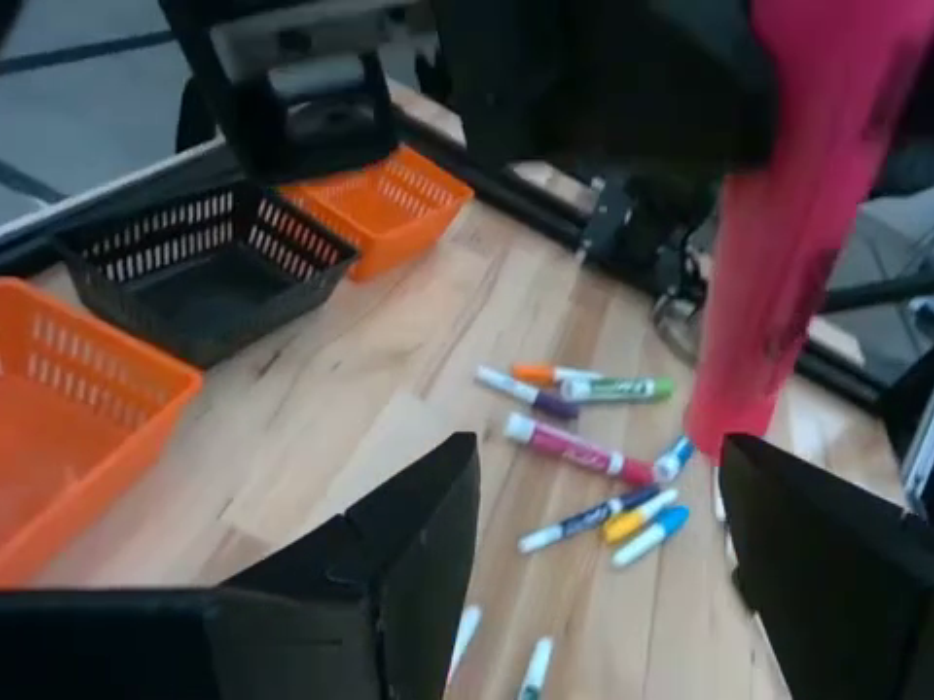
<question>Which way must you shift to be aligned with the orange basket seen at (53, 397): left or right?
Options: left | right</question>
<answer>left</answer>
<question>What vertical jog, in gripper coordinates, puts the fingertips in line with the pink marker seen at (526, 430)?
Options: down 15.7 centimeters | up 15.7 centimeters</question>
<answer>down 15.7 centimeters</answer>
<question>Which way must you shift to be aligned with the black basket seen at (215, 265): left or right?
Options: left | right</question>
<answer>left</answer>
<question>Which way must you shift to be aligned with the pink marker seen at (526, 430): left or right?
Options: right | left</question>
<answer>left</answer>
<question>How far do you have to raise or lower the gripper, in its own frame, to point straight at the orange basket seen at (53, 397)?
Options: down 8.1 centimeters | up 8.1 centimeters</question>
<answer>down 8.1 centimeters</answer>
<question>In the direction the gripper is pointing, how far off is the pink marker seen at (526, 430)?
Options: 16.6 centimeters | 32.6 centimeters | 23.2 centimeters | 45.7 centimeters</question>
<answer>32.6 centimeters</answer>
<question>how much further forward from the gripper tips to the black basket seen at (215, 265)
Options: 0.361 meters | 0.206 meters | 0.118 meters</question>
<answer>0.361 meters</answer>
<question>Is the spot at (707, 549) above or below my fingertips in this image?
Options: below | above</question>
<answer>below</answer>
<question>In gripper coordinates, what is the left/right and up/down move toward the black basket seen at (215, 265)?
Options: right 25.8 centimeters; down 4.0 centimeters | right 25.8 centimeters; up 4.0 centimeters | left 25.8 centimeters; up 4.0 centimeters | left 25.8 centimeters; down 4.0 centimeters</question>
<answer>left 25.8 centimeters; down 4.0 centimeters</answer>
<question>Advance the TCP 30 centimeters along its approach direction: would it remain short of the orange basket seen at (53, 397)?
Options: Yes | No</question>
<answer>No</answer>
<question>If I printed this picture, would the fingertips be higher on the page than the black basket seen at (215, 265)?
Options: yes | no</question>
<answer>no</answer>
